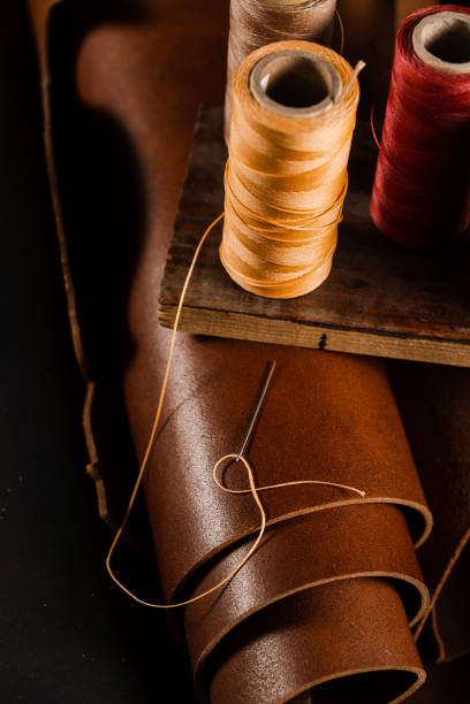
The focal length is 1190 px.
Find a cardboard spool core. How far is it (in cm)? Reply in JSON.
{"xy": [295, 84], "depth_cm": 49.1}
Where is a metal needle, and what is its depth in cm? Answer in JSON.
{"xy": [257, 411], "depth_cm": 53.0}
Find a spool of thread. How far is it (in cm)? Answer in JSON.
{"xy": [287, 166], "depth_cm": 47.8}
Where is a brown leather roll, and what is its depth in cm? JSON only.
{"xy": [273, 448], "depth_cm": 52.1}
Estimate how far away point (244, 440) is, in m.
0.52
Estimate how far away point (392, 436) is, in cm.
54.2
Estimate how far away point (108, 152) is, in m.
0.68
